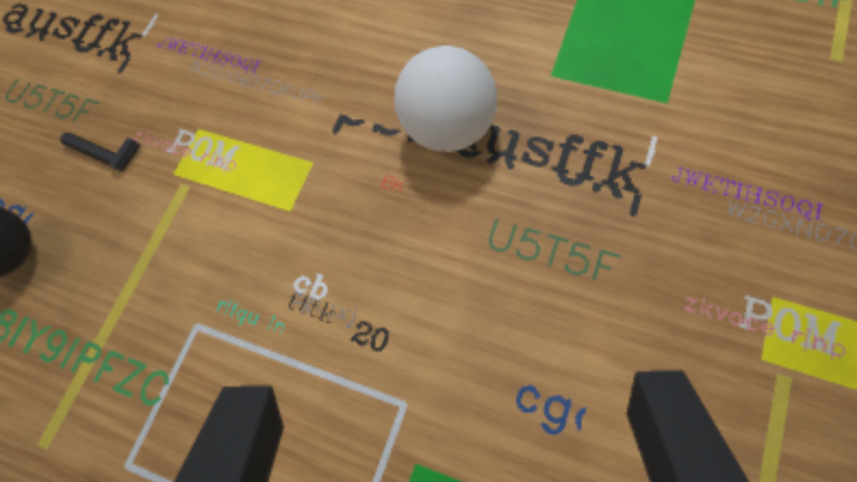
Sideways adjustment for the hex key? Reply in plain English. Answer: 21.1 cm left or so.
Is the gap between the fingertips and the ball at (445,98) smaller than 40 cm? True or false? Answer: True
Left/right offset of the spot at pixel (398,430) with respect to the end effector? Reply in plain English. Answer: Should be 2.7 cm left.
Can you confirm the jaws are lined up with the spot at pixel (441,242) to within 4 cm? True or false? Answer: False
how far away is the hex key from the camera in this shot
Reply in plain English. Answer: Roughly 34.4 cm from the viewpoint.
How far ahead, along the approach direction, is the spot at pixel (441,242) from the gripper fingers? Reply in plain English. Answer: Roughly 19.2 cm.
